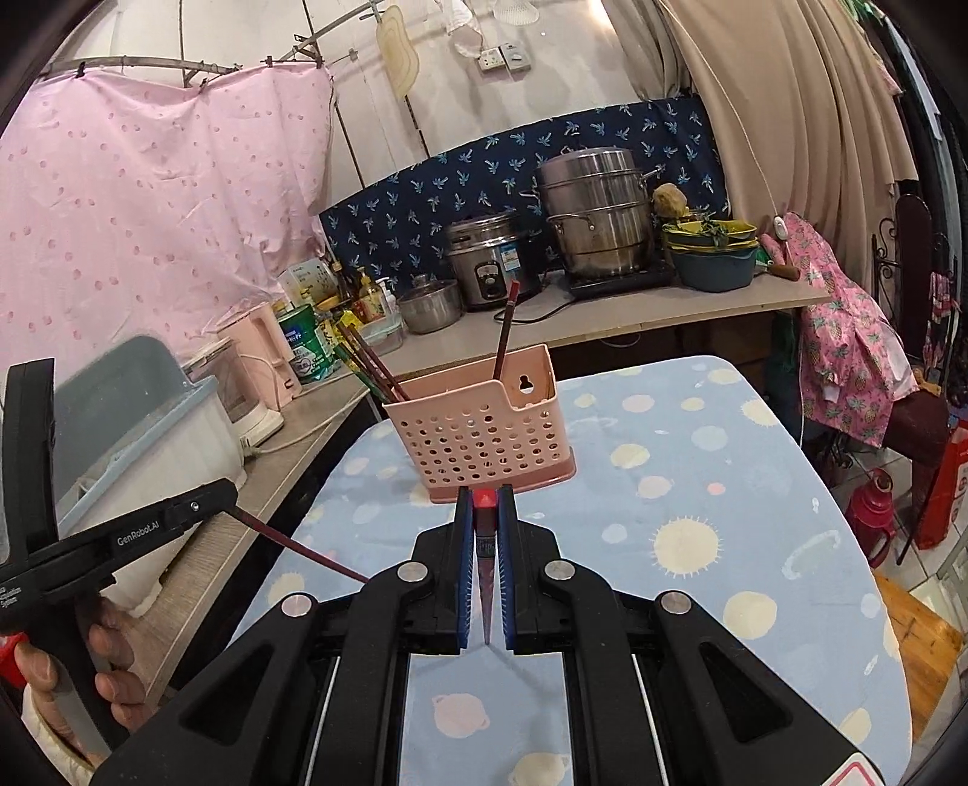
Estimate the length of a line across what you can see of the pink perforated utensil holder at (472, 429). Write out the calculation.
Real size: about 17.8 cm
Edges: (407, 450), (560, 410)
Apparent size = sqrt((560 - 407)^2 + (450 - 410)^2) = 158 px
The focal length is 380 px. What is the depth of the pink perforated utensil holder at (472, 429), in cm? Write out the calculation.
Distance from the camera = focal length * real size / apparent size = 380 * 17.8 / 158 = 42.8 cm
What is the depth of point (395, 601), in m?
0.068
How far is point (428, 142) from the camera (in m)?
1.110
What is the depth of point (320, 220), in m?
1.218
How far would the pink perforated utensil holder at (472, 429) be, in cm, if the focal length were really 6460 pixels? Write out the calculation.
Distance from the camera = focal length * real size / apparent size = 6460 * 17.8 / 158 = 727.8 cm
